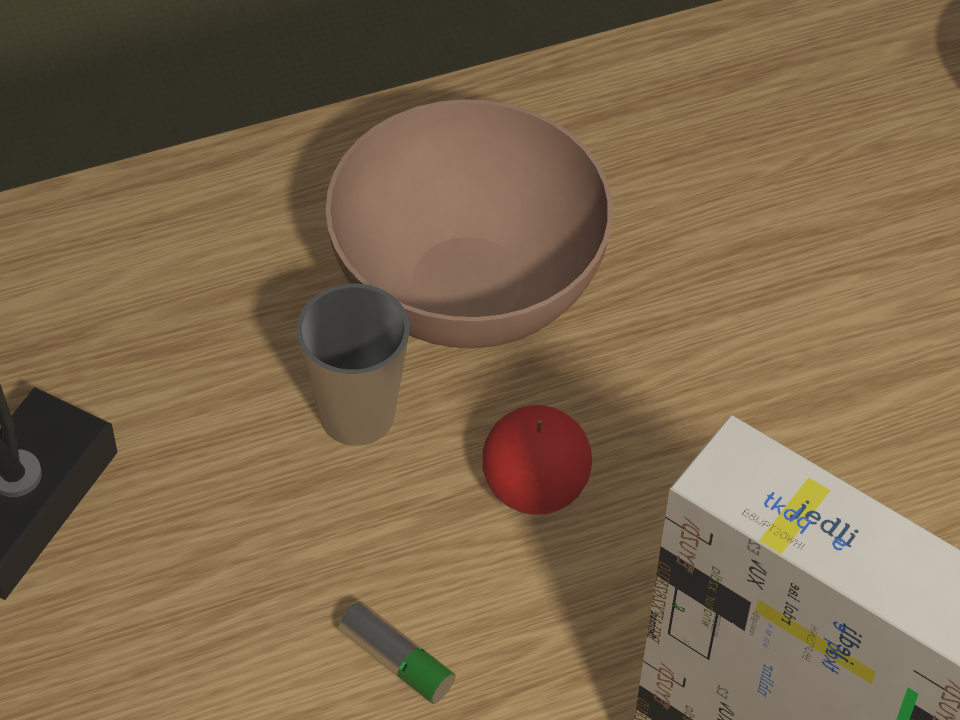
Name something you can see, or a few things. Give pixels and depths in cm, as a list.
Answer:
- battery (397, 652): 128.5 cm
- bowl (471, 219): 148.4 cm

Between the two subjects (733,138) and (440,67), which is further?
(440,67)

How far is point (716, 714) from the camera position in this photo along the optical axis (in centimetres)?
116.4

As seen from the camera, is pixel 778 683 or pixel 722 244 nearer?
pixel 778 683

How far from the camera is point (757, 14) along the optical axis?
160.6 cm

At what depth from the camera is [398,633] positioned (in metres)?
1.293

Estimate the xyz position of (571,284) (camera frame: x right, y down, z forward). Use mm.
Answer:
(54, -45, 1367)

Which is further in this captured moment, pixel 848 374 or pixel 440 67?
pixel 440 67

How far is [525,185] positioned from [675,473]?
0.722 ft

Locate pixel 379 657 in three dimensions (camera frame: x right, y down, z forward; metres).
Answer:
(-0.056, 0.166, 1.291)

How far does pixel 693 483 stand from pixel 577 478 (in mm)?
288

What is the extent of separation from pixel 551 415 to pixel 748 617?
11.24 inches

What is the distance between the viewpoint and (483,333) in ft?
4.472

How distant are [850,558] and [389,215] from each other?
528mm

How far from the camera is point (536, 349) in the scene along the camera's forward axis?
143.4 centimetres

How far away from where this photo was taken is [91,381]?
141.4 cm

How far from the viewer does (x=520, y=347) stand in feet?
4.706

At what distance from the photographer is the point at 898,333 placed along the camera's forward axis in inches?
56.91
